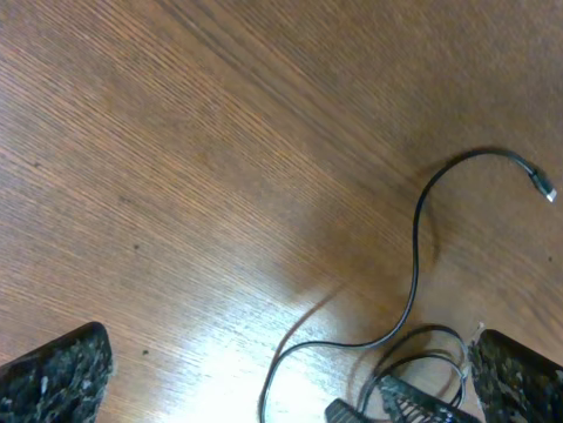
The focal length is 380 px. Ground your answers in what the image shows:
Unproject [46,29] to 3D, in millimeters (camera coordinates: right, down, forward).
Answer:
(-111, -86, 184)

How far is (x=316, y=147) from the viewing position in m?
0.232

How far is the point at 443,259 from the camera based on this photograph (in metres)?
0.285

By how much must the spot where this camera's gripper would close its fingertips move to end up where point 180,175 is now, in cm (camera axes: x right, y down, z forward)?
(-6.2, -5.5, 12.8)

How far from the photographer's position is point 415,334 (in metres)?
0.309

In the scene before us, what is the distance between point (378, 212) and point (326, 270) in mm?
55

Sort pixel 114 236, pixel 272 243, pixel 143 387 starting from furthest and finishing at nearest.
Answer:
pixel 143 387, pixel 272 243, pixel 114 236

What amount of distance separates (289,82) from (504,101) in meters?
0.148

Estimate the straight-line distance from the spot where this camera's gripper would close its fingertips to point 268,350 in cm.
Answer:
20.2

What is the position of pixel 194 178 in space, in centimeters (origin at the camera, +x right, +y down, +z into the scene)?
(-5.1, -1.9, 22.5)

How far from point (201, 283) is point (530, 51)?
0.261 metres

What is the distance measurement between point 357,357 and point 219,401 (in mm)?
113

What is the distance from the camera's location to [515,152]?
0.858 ft

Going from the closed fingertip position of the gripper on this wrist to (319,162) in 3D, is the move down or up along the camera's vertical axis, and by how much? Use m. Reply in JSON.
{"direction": "up", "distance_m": 0.064}

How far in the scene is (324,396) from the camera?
1.031 feet

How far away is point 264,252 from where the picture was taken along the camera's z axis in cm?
25.2

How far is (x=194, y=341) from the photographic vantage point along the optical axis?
0.880 ft

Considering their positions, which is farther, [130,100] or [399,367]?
[399,367]

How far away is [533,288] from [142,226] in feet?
1.042

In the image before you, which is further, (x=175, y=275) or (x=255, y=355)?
(x=255, y=355)

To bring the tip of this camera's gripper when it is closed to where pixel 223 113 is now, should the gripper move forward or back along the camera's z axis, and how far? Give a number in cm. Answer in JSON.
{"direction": "forward", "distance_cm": 11.9}

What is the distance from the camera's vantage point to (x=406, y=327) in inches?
11.96

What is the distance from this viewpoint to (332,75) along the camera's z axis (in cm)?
21.8

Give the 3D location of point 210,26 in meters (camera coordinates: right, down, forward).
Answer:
(-0.036, -0.095, 0.197)

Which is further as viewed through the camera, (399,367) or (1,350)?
(399,367)

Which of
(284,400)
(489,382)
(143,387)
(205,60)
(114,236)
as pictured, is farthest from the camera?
(284,400)

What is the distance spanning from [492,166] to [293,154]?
5.72 inches
